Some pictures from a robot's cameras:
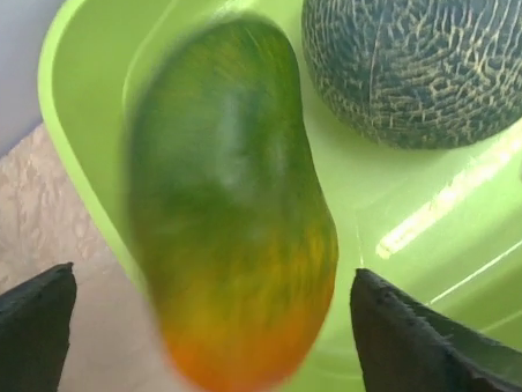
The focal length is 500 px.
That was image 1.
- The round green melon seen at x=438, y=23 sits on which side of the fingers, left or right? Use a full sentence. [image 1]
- Relative to my fingers, the round green melon seen at x=438, y=23 is on my right.
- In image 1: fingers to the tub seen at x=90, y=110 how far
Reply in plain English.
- Straight-line range from the fingertips to the tub seen at x=90, y=110: 0.166 m.
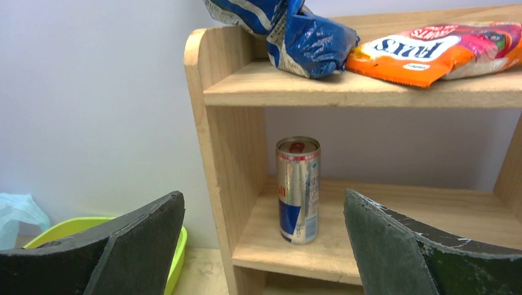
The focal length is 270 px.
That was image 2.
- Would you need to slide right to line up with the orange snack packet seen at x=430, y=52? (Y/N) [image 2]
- Y
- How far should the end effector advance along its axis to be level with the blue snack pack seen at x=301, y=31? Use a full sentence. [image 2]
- The approach-axis offset between the TCP and the blue snack pack seen at x=301, y=31 is 0.164 m.
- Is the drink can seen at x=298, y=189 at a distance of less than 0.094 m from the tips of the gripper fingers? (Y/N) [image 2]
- N
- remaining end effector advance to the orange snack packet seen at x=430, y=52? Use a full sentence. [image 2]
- Along the tool axis, the orange snack packet seen at x=430, y=52 sits beyond the tool tip by 0.128 m.
